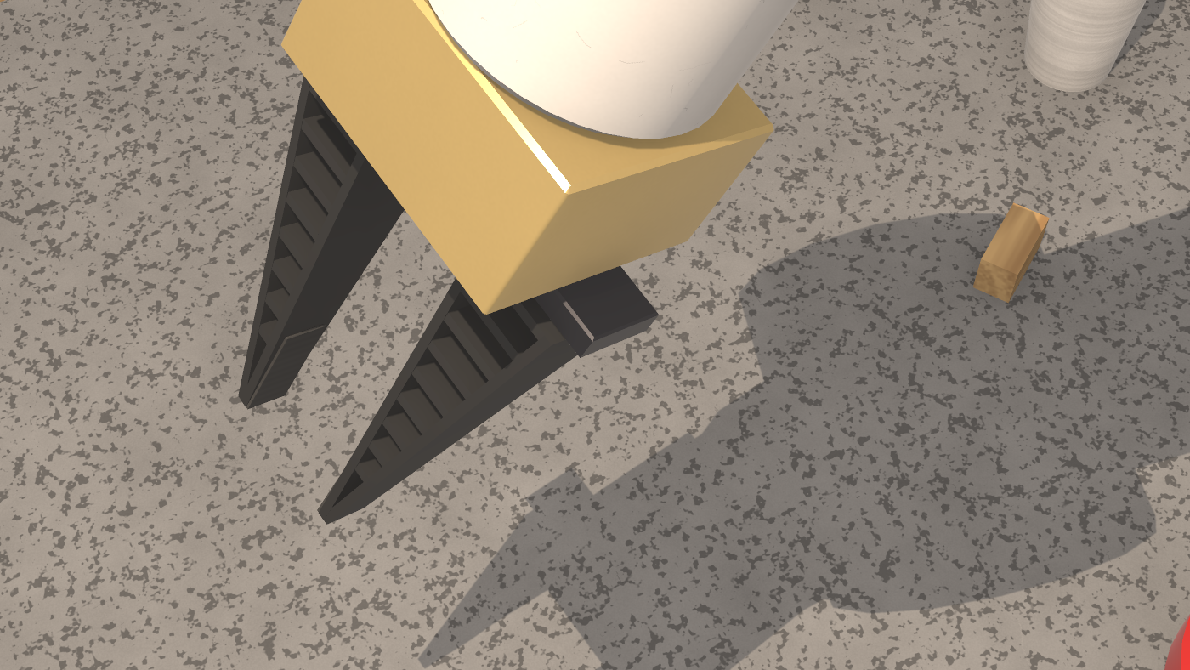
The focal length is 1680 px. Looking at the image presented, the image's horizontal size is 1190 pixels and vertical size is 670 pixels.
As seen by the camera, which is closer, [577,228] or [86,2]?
[577,228]

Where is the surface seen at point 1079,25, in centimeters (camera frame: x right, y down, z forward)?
(24.7, -15.8, 85.7)

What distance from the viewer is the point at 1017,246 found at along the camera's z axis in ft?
2.684

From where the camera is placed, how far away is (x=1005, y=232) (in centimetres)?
82.3

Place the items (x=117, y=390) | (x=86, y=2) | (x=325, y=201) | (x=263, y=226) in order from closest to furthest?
(x=325, y=201) → (x=117, y=390) → (x=263, y=226) → (x=86, y=2)

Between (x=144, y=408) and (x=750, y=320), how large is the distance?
29.5 centimetres

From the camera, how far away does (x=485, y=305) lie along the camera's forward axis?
0.949 feet

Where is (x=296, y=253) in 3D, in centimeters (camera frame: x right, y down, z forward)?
(-6.3, -1.7, 35.5)

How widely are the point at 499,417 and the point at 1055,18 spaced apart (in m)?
0.352

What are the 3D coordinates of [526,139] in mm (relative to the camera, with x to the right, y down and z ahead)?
(-11, -32, 272)

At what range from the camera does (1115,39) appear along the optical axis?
0.869m

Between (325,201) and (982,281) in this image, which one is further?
(982,281)

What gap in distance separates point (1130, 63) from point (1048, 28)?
71mm

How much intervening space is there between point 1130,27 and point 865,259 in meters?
0.187

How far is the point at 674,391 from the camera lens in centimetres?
80.3

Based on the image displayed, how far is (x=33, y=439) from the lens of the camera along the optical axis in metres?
0.793

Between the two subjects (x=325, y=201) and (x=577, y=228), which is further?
(x=325, y=201)

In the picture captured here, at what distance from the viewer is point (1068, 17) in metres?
0.856

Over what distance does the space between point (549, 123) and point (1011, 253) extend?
0.579 metres

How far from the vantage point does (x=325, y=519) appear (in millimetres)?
381

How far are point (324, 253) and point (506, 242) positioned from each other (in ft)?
0.262

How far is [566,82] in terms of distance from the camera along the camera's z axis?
0.268 metres

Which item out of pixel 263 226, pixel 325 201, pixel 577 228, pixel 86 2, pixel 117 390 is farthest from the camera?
pixel 86 2
